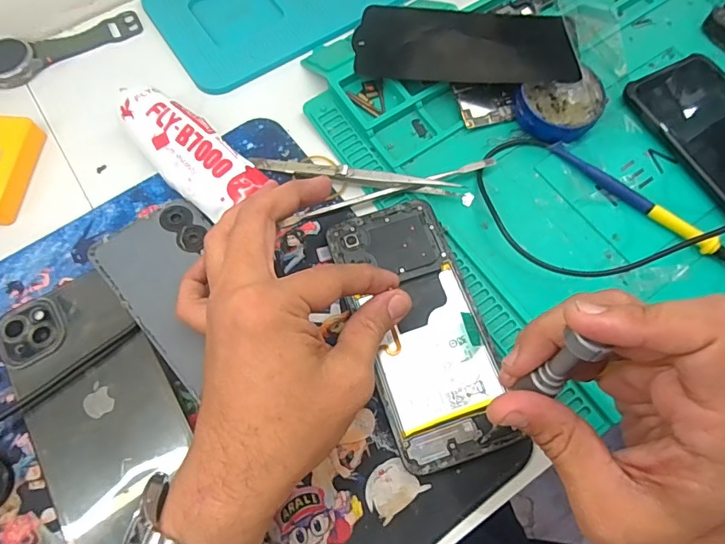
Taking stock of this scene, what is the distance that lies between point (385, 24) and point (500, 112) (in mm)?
117

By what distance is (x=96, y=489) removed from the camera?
26.5cm

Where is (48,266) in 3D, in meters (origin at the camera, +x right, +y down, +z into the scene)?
(-0.211, -0.004, 0.325)

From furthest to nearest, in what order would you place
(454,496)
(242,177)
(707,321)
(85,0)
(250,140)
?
1. (85,0)
2. (250,140)
3. (242,177)
4. (454,496)
5. (707,321)

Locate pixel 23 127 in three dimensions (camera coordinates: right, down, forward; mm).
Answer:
(-248, -106, 351)

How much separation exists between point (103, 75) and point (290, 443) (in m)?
0.351

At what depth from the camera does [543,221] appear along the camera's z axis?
13.31 inches

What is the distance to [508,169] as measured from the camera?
35.0 cm

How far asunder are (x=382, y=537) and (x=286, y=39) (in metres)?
0.369

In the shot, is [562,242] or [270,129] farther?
[270,129]

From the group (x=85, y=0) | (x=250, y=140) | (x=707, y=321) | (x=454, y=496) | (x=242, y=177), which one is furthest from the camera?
(x=85, y=0)

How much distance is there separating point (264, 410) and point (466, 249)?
0.588 ft

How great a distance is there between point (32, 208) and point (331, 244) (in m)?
0.218

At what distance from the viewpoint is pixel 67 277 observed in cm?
32.2

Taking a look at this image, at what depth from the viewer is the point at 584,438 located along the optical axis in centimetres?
20.7

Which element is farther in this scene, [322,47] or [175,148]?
[322,47]

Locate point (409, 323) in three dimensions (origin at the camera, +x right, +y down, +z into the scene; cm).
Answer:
(2.9, 3.2, 30.1)

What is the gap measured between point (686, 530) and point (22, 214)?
418mm

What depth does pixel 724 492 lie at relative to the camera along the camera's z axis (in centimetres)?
17.2

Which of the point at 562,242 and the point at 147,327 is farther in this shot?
the point at 562,242

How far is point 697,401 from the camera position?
0.171 meters

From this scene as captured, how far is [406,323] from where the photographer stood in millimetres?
301

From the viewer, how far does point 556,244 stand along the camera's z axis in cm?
33.0
